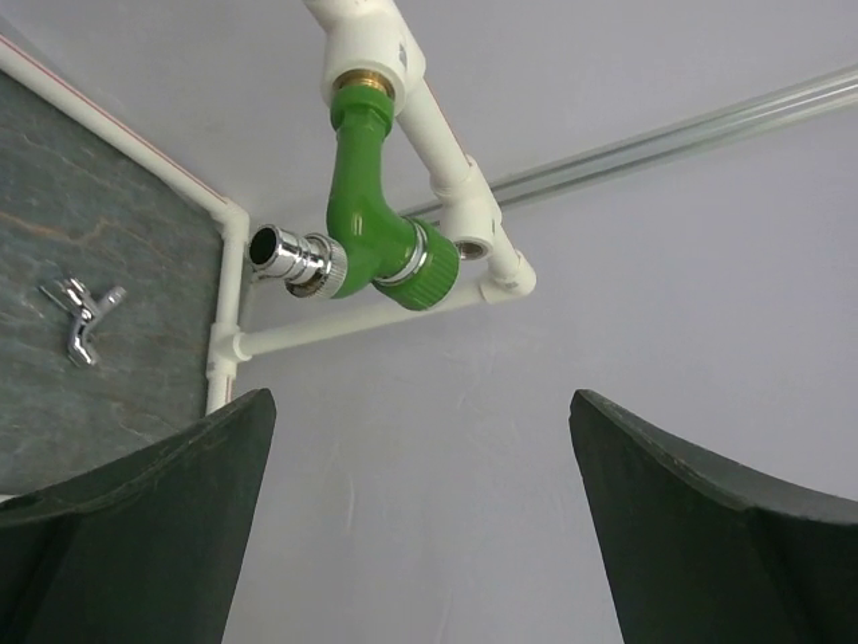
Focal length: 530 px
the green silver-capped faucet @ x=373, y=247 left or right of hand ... left
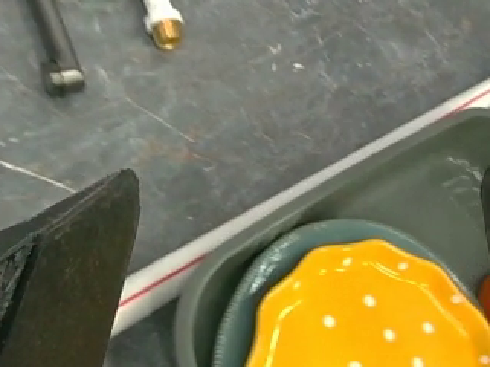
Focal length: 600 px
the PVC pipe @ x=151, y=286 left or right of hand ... left
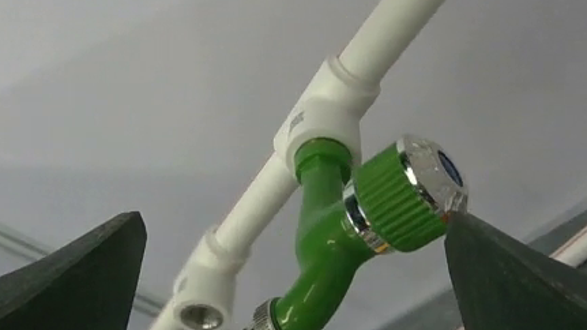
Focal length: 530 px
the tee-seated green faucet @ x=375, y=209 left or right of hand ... right
